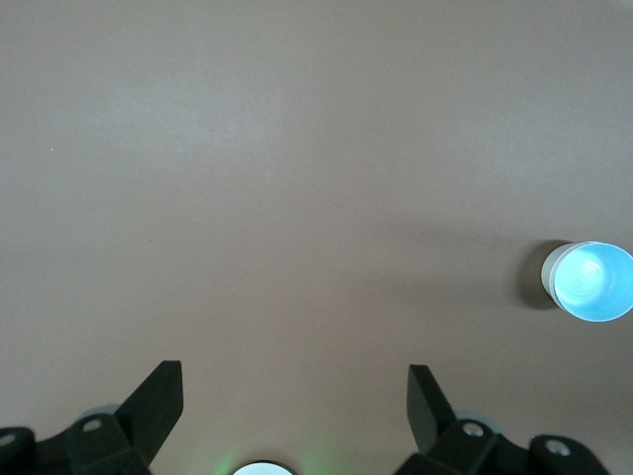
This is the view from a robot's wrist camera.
Point (x=183, y=276) and the blue bowl at (x=592, y=282) sit about 67 cm from each other.
The distance between the lens and point (x=448, y=207) is 62 cm.
The camera is separated from point (x=379, y=372) by 67 cm.
By my estimate, the blue bowl at (x=592, y=282) is 62 cm from the camera.
Measured from the camera, point (x=183, y=276) is 64 cm away.
